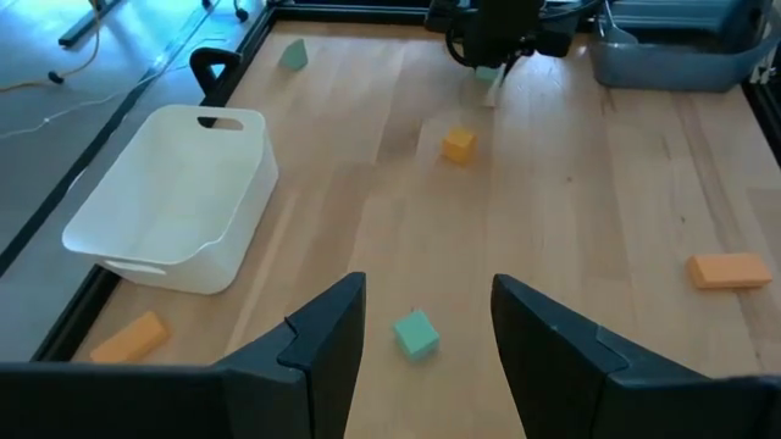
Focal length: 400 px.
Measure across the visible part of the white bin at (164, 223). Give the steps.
Real size ≈ 16.1 cm
Opposite edges: (118, 158), (256, 227)
Size in pixels = √((256 − 118)² + (227 − 158)²) = 154 px
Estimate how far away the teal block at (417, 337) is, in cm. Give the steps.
Real size ≈ 3.8 cm
Opposite edges: (405, 318), (428, 354)
Size in pixels = √((428 − 405)² + (354 − 318)²) = 43 px
Depth = focal length × real size / size in pixels = 400 × 3.8 / 43 = 35.3 cm
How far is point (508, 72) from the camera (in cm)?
57.4
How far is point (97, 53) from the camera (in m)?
2.538
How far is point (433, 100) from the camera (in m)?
0.563
